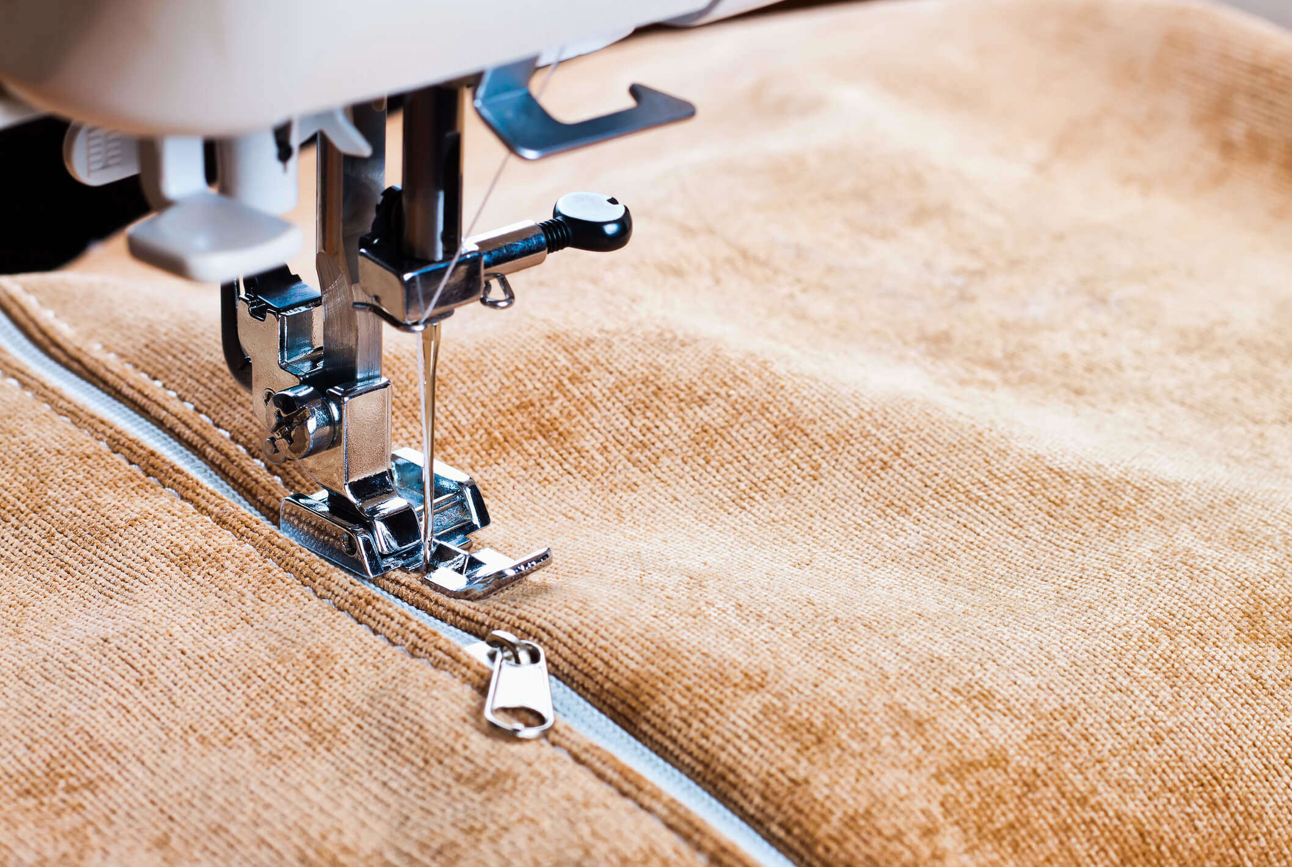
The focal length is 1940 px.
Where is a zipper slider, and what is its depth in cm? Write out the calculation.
Location: (515, 685)
Edge pixels: (496, 629), (534, 737)
Size in the image = √((534 - 496)² + (737 - 629)²) = 114 px
Physical size ≈ 1.2 cm
Depth = focal length × physical size / size in the image = 1940 × 1.2 / 114 = 20.4 cm
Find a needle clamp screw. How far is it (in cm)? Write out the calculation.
Location: (588, 223)
Edge pixels: (539, 224), (632, 221)
Size in the image = √((632 - 539)² + (224 - 221)²) = 93 px
Physical size ≈ 1.0 cm
Depth = focal length × physical size / size in the image = 1940 × 1.0 / 93 = 20.9 cm
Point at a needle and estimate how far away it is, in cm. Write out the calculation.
Location: (428, 436)
Edge pixels: (428, 571), (433, 323)
Size in the image = √((433 - 428)² + (571 - 323)²) = 248 px
Physical size ≈ 2.7 cm
Depth = focal length × physical size / size in the image = 1940 × 2.7 / 248 = 21.1 cm
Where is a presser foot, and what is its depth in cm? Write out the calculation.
Location: (386, 548)
Edge pixels: (281, 512), (549, 558)
Size in the image = √((549 - 281)² + (558 - 512)²) = 272 px
Physical size ≈ 3.2 cm
Depth = focal length × physical size / size in the image = 1940 × 3.2 / 272 = 22.8 cm
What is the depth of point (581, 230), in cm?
21.3
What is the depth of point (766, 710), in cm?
20.7
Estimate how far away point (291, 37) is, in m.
0.17
